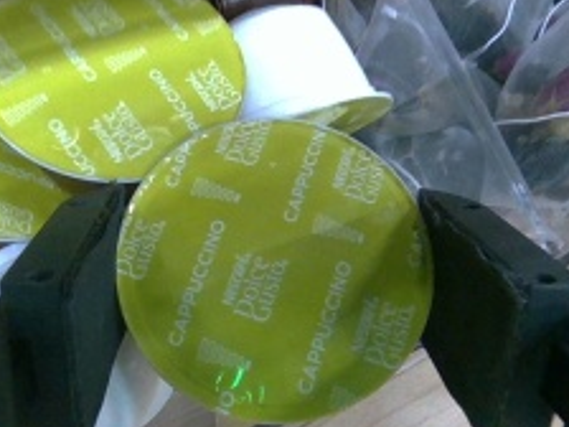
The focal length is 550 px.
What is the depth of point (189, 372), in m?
0.081
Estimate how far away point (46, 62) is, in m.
0.103
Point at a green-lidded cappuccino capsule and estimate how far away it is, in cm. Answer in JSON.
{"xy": [273, 270], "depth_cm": 8.4}
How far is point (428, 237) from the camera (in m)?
0.090
